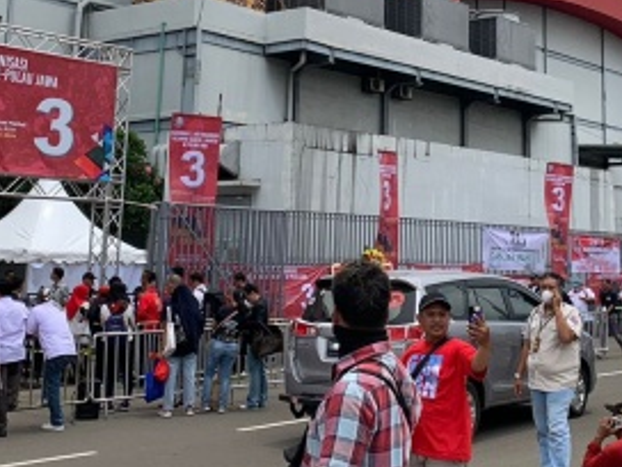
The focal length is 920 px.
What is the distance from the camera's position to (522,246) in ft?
76.2

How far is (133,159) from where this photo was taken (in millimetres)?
26367

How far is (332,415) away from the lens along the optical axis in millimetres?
2795

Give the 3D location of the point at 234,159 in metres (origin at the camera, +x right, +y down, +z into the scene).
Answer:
(-2.19, -2.18, 27.08)

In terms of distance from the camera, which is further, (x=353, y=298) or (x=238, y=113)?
(x=238, y=113)

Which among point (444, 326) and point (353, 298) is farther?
point (444, 326)

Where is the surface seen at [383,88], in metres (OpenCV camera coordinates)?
(2.59, -5.20, 32.66)

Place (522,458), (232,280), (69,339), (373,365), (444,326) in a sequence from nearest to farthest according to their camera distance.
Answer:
1. (373,365)
2. (444,326)
3. (522,458)
4. (69,339)
5. (232,280)

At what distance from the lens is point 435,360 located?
5.27 metres

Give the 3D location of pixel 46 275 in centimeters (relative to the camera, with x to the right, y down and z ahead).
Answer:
(-587, 91, 2156)

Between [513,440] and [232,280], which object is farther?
[232,280]

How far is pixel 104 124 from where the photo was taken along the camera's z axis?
17288 millimetres

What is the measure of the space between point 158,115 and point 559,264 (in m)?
12.7

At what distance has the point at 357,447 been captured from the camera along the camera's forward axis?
275 centimetres

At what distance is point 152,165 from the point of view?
2706cm

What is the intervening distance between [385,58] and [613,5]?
20.7m

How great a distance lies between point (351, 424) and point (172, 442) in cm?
835

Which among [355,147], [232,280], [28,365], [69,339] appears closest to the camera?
[69,339]

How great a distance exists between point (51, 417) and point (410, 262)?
1155 centimetres

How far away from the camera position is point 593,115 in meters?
46.5

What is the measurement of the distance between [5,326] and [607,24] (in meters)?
42.4

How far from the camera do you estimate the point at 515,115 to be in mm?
38594

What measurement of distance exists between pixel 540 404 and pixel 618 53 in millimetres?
44823
